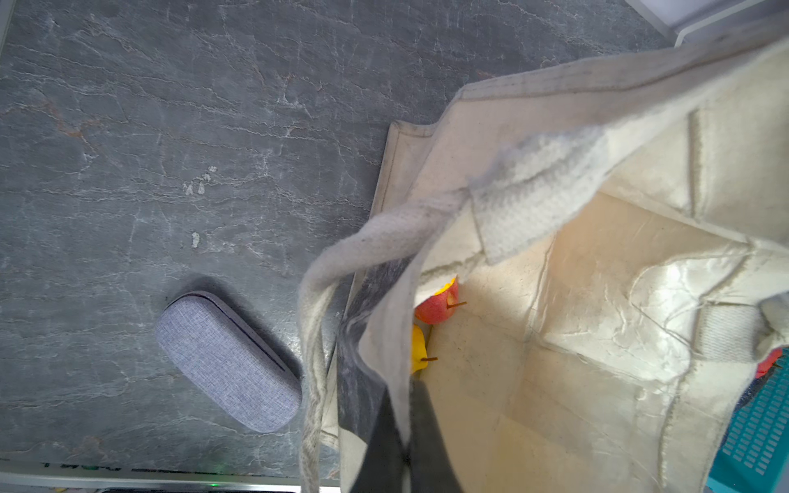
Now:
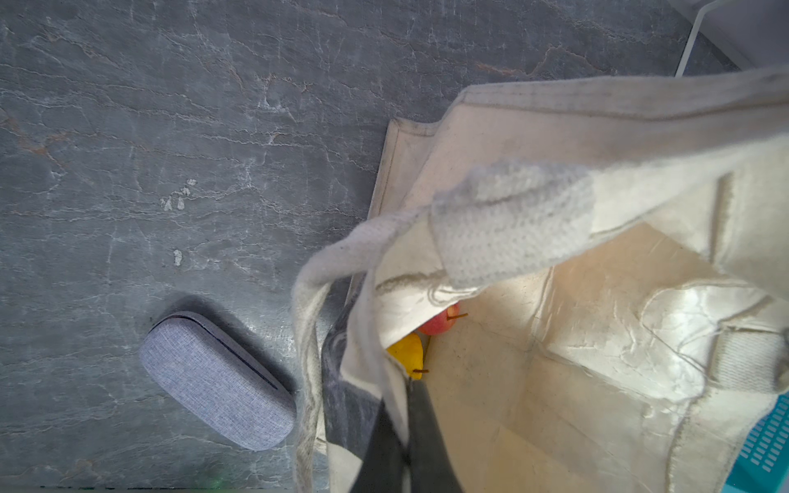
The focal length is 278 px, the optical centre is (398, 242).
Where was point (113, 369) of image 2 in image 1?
[127, 346]
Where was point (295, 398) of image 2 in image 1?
[301, 383]
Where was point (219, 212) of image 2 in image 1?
[237, 198]
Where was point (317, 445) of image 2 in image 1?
[321, 437]
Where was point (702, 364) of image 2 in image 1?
[686, 338]
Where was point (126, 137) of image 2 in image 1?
[155, 125]
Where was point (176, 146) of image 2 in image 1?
[200, 135]
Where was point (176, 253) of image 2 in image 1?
[194, 235]
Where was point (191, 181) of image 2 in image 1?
[212, 168]
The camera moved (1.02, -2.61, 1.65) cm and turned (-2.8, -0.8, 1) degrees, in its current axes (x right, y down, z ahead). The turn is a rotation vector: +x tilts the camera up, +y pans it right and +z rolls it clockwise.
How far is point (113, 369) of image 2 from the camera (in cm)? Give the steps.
Same point in image 1: (127, 346)
Lens distortion: small, but non-square pixels can throw off triangulation
Depth ≈ 26.2 cm
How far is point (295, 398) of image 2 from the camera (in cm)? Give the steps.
Same point in image 1: (301, 383)
Lens distortion: small, but non-square pixels can throw off triangulation
Depth ≈ 31.4 cm
